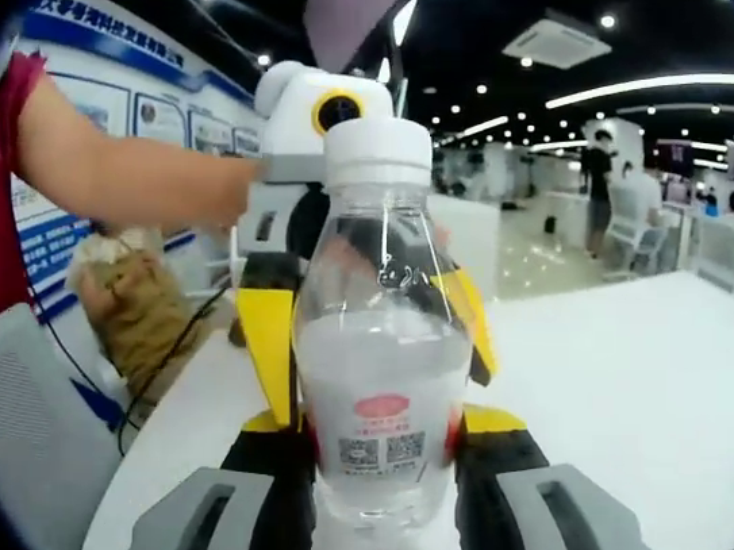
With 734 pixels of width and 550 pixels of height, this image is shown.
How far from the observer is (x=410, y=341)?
0.212ft

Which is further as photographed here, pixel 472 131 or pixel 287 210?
pixel 472 131

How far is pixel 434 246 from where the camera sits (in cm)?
7.4

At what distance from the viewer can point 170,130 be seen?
169.6 centimetres

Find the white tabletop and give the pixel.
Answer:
[646, 384]

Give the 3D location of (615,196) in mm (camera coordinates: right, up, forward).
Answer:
(2167, 717, 1745)

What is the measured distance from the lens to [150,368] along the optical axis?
25.19 inches

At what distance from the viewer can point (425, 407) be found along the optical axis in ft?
0.226

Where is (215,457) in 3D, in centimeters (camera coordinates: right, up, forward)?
(-14.0, -16.2, 19.4)

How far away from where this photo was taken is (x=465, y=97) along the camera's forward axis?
418.0cm

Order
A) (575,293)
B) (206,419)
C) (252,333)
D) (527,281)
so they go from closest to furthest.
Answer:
(252,333)
(206,419)
(575,293)
(527,281)

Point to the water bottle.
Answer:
[380, 356]

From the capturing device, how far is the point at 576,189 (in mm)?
3576

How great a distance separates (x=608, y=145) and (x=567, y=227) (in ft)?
5.827

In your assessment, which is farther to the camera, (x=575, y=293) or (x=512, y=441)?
(x=575, y=293)

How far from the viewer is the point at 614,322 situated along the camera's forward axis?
1.049 feet

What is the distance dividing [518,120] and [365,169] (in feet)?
18.041

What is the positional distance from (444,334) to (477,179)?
5171 mm

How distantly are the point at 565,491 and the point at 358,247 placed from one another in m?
0.083
